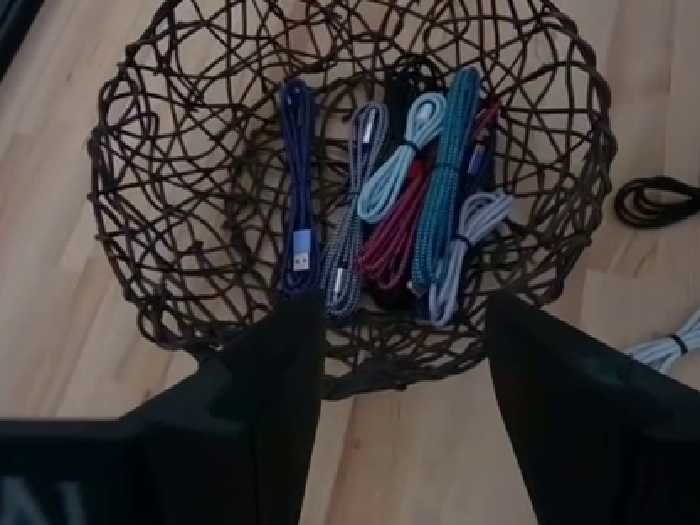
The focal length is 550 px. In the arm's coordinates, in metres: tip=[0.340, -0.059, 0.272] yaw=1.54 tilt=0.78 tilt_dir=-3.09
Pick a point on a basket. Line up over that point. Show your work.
Basket: at (296, 22)
Where the gripper would land: (415, 430)
Offset right in the picture ~ -0.081 m
Offset up in the picture ~ 0.294 m
Picture right, in the arm's axes = (cos(yaw), sin(yaw)) = (cos(1.54), sin(1.54)) = (0.031, 1.000)
Picture up, in the arm's axes = (-sin(yaw), cos(yaw)) = (-1.000, 0.031)
Move = offset right * picture right + offset up * picture up = -0.081 * (0.031, 1.000) + 0.294 * (-1.000, 0.031) = (-0.297, -0.072) m
New position = tip + move = (0.340, -0.059) + (-0.297, -0.072) = (0.043, -0.131) m
Distance to move = sqrt((-0.297)**2 + (-0.072)**2) = 0.306 m
Lined up before the move (within 0.02 m)? 0.306 >= 0.02, so no
